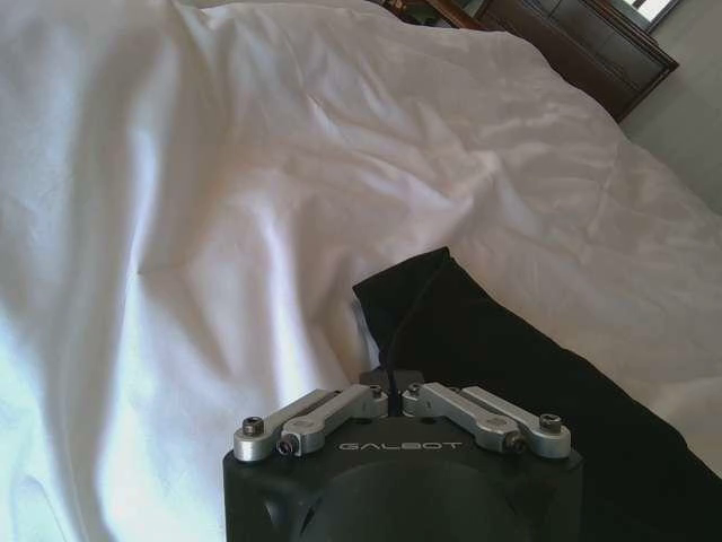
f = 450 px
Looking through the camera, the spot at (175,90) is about 29.3 cm away.
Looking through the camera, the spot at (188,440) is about 20.3 cm away.
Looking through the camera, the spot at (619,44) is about 256.9 cm away.
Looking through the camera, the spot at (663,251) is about 73.6 cm away.
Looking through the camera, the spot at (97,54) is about 26.4 cm away.
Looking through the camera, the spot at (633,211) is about 80.6 cm away.
